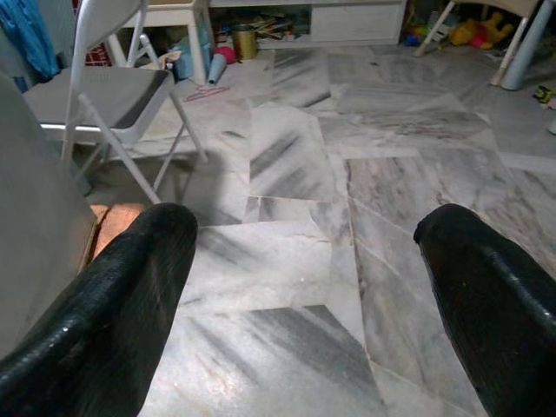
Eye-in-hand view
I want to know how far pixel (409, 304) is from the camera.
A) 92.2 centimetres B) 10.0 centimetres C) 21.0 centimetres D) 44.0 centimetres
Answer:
A)
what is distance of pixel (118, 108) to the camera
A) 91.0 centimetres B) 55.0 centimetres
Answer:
A)
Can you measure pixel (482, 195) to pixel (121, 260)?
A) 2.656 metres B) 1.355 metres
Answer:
B)
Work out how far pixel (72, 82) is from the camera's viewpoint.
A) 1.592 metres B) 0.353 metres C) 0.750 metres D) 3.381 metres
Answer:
C)
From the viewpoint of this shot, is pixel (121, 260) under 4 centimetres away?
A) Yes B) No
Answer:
B)
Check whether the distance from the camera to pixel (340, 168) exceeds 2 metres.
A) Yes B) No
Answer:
B)
